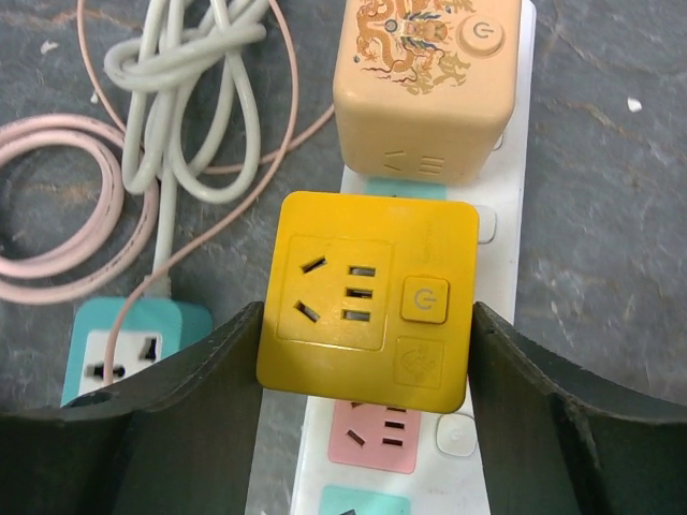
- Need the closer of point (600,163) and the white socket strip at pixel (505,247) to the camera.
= white socket strip at pixel (505,247)
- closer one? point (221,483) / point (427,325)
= point (221,483)
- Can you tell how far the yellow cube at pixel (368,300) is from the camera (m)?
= 0.128
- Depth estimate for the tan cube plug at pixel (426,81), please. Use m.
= 0.138
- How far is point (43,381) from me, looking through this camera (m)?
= 0.233
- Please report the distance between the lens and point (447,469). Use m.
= 0.170
